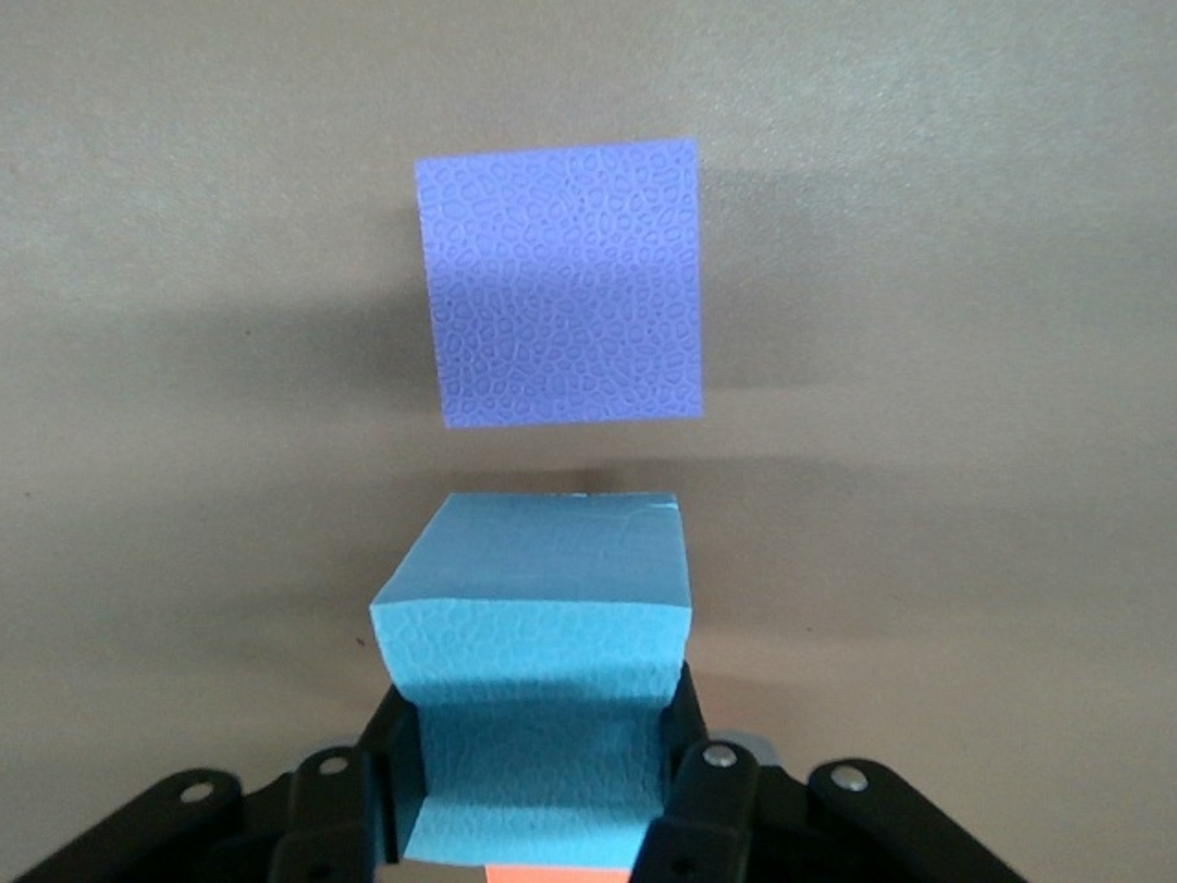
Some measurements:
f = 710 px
- Hey, how wide's the violet-purple matte cube at (561, 282)? Report lengths in centimetres.
- 5.8 cm.
- what depth is the light sky-blue matte cube at (536, 607) at
Report lengths in centimetres.
- 12.7 cm.
- In the actual world, the light sky-blue matte cube at (536, 607) is how far from the violet-purple matte cube at (561, 282)? Report lengths in centimetres.
- 6.8 cm.
